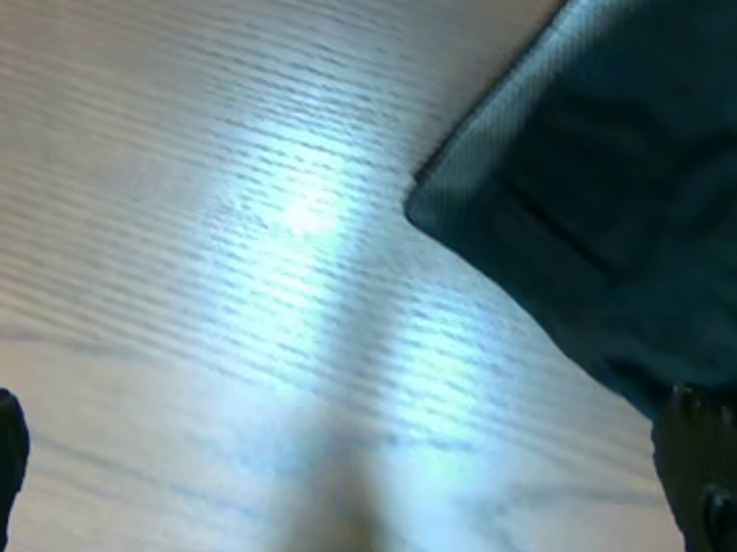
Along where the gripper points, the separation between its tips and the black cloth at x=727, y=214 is 12.3 centimetres.
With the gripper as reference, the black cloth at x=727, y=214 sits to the right.
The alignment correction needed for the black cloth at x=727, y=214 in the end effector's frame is 12.8 centimetres to the right and 3.3 centimetres down.
